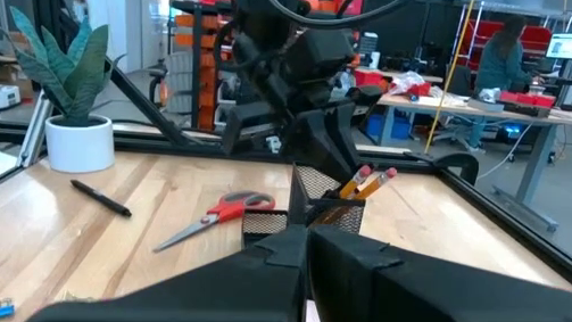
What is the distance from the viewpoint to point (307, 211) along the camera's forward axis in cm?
34.5

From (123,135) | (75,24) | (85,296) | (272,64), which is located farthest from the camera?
(123,135)

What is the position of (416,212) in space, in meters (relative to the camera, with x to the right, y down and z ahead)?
(0.197, 0.078, 0.563)

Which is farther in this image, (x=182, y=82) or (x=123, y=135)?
(x=182, y=82)

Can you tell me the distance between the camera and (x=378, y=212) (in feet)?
1.796

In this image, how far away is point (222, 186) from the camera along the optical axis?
568 millimetres

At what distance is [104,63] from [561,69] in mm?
4214

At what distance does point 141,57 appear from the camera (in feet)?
13.242

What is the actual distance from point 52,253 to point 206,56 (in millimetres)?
2179

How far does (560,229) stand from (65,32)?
2.946 metres

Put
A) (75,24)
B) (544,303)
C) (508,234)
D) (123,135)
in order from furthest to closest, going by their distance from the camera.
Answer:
(123,135) > (75,24) > (508,234) > (544,303)

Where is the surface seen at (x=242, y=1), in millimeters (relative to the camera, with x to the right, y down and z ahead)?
(-40, -147, 344)

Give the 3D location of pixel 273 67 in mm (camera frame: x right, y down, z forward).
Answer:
(-13, -91, 365)

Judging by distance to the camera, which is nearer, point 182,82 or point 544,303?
point 544,303

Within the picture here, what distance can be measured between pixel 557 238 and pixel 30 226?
9.245 ft

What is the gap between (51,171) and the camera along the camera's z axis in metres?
0.544

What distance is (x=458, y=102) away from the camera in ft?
8.037

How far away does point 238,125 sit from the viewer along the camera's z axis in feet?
1.048

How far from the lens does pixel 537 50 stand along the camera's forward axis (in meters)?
3.688

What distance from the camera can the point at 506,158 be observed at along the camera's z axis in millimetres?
3346

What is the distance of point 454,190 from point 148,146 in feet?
1.831

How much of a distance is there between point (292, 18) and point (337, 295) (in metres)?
0.294

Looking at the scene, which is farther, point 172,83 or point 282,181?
point 172,83
